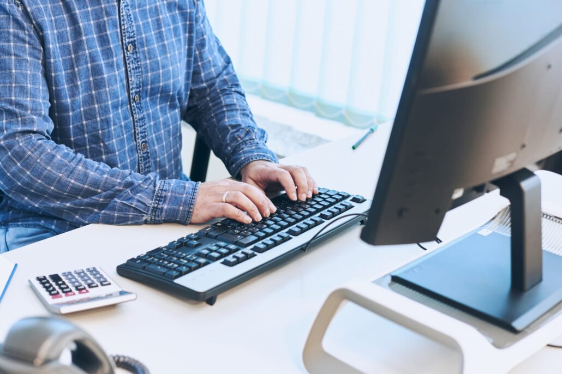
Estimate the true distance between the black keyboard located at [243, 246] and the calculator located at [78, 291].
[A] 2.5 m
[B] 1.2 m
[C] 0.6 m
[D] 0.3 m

D

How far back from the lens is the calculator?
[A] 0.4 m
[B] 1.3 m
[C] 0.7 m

B

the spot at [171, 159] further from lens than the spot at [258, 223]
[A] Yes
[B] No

A

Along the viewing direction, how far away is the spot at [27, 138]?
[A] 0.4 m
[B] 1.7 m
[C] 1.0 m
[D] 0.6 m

B

